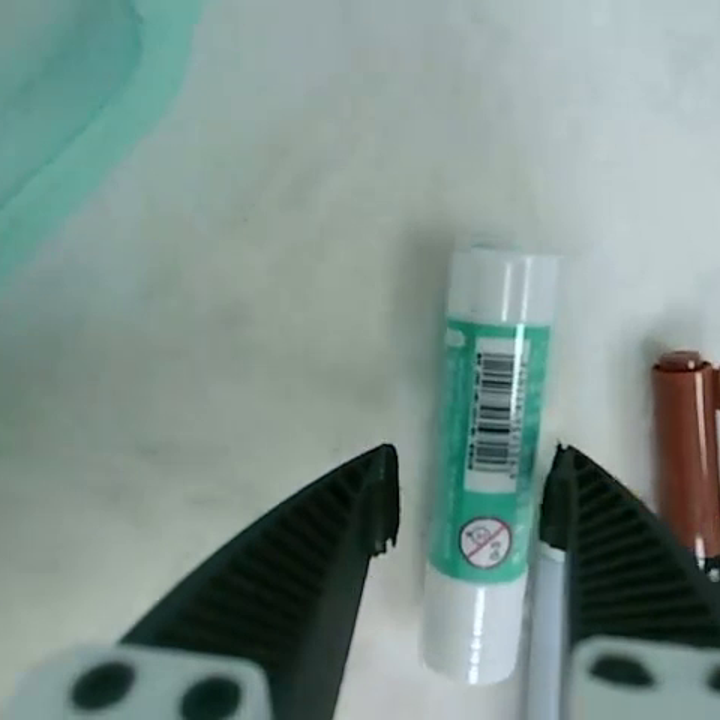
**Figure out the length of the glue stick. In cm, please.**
9.2 centimetres

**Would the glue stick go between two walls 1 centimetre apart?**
nope

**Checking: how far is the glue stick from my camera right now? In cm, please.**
13.2 centimetres

